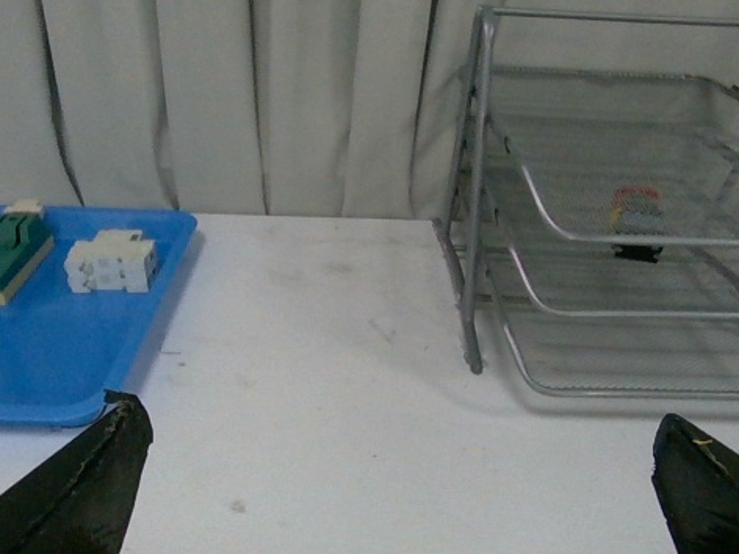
Tell me the distance from the viewpoint to the surface at [479, 348]. In centimetres, please. No need to be exact. Don't use digits.
fifty-five centimetres
camera to the surface at [122, 119] distance pls
In centimetres, please. No need to be exact. Don't use digits.
sixty-six centimetres
Quick one: depth of the surface at [54, 38]? In centimetres, please. No need to be exact. Don't use digits.
sixty-one centimetres
how far between the surface at [561, 116] and the surface at [122, 119]
In centimetres, please. No need to be exact. Don't use digits.
forty-seven centimetres
Does the surface at [90, 474] or the surface at [378, 521] sit farther from the camera?
the surface at [378, 521]
Report the depth value at the surface at [561, 116]. In centimetres, please. No need to be exact. Don't use digits.
sixty-eight centimetres
Quick check: how far is the surface at [54, 38] from the surface at [230, 127]? In centimetres, please. No need to be exact. Don't use digits.
twenty centimetres
what is distance between the surface at [479, 348] and the surface at [90, 474]
In centimetres, please. No need to be exact. Don't use digits.
forty-nine centimetres
